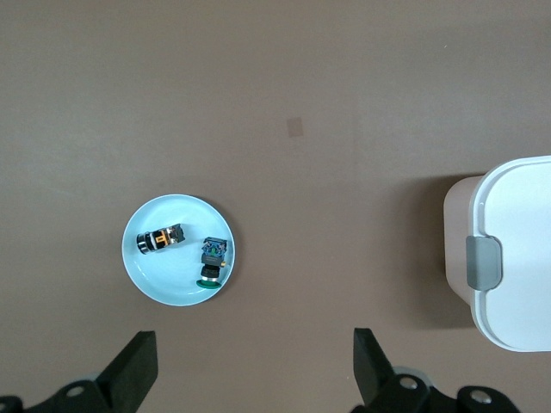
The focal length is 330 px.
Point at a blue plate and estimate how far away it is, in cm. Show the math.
Pixel: (165, 274)
Edges: (122, 250), (234, 250)
Apparent size = 234 - 122 = 112 px
Actual size ≈ 18.6 cm
Depth = focal length × actual size / apparent size = 330 × 18.6 / 112 = 54.8 cm
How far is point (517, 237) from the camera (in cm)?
38.5
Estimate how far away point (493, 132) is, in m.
0.526
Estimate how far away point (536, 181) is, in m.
0.378
